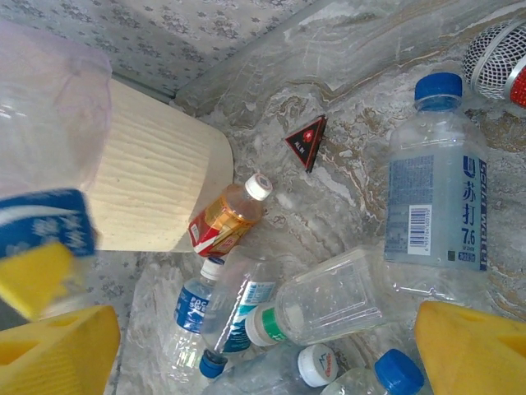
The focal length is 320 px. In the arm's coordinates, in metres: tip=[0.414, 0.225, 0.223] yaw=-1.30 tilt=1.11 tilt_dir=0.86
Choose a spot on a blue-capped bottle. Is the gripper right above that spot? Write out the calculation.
Blue-capped bottle: pixel (436, 253)
Spot straight below the gripper: (491, 321)
Gap right in the image ≈ -0.003 m
Gap up in the image ≈ 0.040 m
Image right, in the arm's axes = (cos(yaw), sin(yaw)) = (cos(-1.30), sin(-1.30)) = (0.267, -0.964)
Image up, in the arm's axes = (-sin(yaw), cos(yaw)) = (0.964, 0.267)
Move = gap right · image right + gap up · image up = -0.003 · (0.267, -0.964) + 0.040 · (0.964, 0.267) = (0.038, 0.014) m
Goal = tip + move = (0.414, 0.225) + (0.038, 0.014) = (0.452, 0.239) m
Distance to move = √(0.038² + 0.014²) = 0.040 m
Lined up (within 0.02 m)? 0.040 ≥ 0.02, so no
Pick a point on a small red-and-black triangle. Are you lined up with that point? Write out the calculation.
Small red-and-black triangle: pixel (306, 140)
Spot straight below the gripper: (491, 321)
Gap right in the image ≈ -0.134 m
Gap up in the image ≈ 0.203 m
Image right, in the arm's axes = (cos(yaw), sin(yaw)) = (cos(-1.30), sin(-1.30)) = (0.267, -0.964)
Image up, in the arm's axes = (-sin(yaw), cos(yaw)) = (0.964, 0.267)
Move = gap right · image right + gap up · image up = -0.134 · (0.267, -0.964) + 0.203 · (0.964, 0.267) = (0.160, 0.183) m
Goal = tip + move = (0.414, 0.225) + (0.160, 0.183) = (0.574, 0.408) m
Distance to move = √(0.160² + 0.183²) = 0.243 m
Lined up (within 0.02 m)? 0.243 ≥ 0.02, so no
